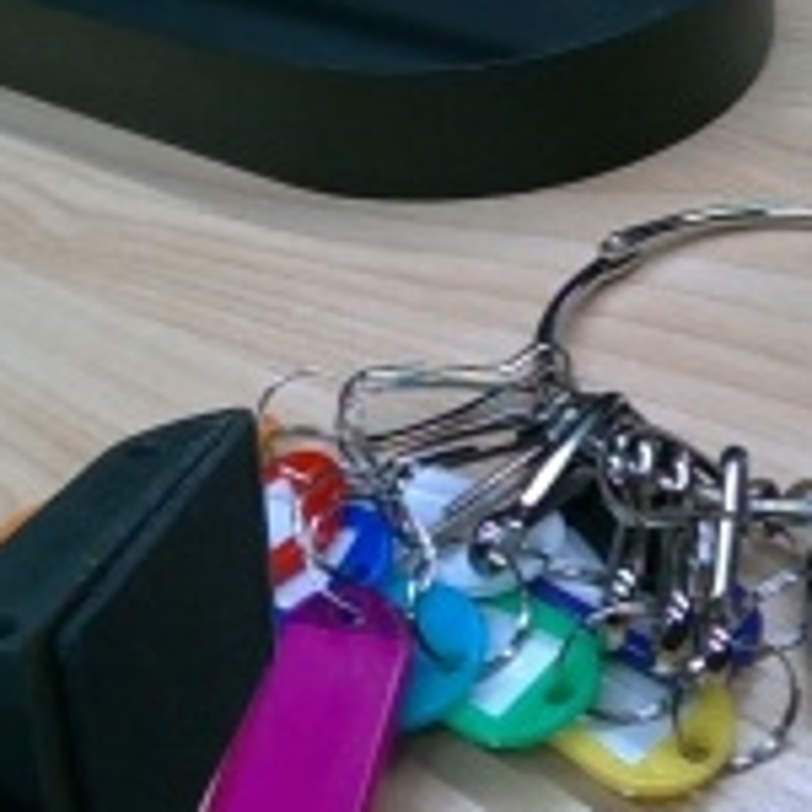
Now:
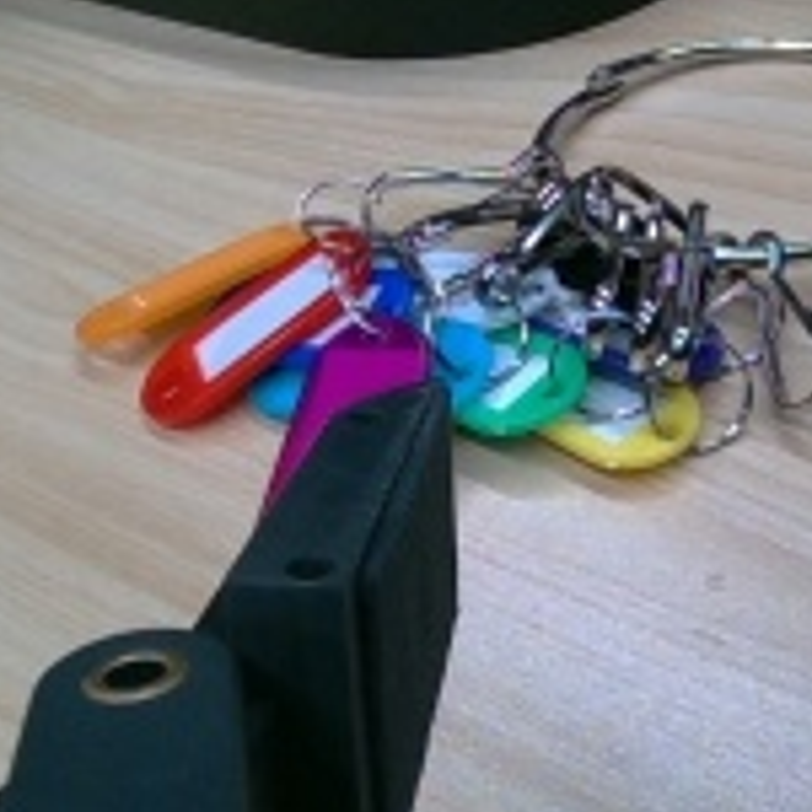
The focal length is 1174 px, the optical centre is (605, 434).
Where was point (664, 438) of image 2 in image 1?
[693, 758]
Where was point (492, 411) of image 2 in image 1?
[486, 715]
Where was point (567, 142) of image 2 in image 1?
[574, 324]
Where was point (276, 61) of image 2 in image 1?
[246, 192]
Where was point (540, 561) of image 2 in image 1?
out of view
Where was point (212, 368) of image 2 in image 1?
hidden
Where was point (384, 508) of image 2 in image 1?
on the gripper
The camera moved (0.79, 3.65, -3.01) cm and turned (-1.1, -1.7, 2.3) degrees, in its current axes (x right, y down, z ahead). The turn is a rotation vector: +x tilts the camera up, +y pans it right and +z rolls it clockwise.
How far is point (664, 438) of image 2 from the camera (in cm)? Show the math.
Match in image 1: (693, 758)
Lens distortion: small
Corrected for the turn = (693, 758) rotated by (1.1, 1.7, -2.3) degrees = (740, 730)
Parallax in y = 730 - 438 = 292 px
Pixels from centre = 730 - 434 = 296 px
Depth = (focal length · move down - pixels from centre · move ahead) / parallax = (1174 · 3.65 - 296 · (-3.01)) / 292 = (4285.1 - (-890.96)) / 292 = 5176.06 / 292 = 17.7 cm
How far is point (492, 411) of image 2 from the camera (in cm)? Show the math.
Match in image 1: (486, 715)
Lens distortion: small
Corrected for the turn = (486, 715) rotated by (1.1, 1.7, -2.3) degrees = (532, 694)
Parallax in y = 694 - 411 = 283 px
Pixels from centre = 694 - 434 = 260 px
Depth = (focal length · move down - pixels from centre · move ahead) / parallax = (1174 · 3.65 - 260 · (-3.01)) / 283 = (4285.1 - (-782.6)) / 283 = 5067.7 / 283 = 17.9 cm
